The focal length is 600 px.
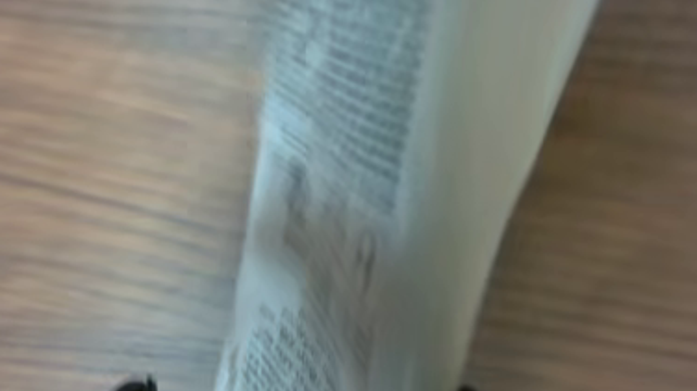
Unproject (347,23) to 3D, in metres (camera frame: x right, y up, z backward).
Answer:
(0.000, 0.033, -0.114)

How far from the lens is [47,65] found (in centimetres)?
12.2

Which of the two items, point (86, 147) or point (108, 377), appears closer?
point (86, 147)

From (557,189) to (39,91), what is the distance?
11.1cm

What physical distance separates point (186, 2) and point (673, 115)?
0.322 ft

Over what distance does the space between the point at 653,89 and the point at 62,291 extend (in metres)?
0.138

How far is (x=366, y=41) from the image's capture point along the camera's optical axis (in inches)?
4.46

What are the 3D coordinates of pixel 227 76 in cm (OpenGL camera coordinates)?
(-2.5, 2.4, -12.2)

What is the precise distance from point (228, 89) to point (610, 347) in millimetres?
103

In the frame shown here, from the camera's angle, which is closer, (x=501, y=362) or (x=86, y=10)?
(x=86, y=10)

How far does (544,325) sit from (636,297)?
2.0 centimetres

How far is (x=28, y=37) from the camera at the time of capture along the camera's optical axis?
0.392ft

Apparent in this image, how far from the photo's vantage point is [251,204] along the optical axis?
131mm

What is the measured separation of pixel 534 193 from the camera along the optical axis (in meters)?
0.129

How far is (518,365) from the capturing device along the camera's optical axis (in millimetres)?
144

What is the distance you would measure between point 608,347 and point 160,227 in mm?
106

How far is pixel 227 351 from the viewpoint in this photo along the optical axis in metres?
0.146

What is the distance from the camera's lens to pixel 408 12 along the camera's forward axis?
11.0cm

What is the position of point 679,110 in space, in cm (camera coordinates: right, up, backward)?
(6.4, 1.7, -12.1)

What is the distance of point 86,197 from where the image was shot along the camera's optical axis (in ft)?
0.434
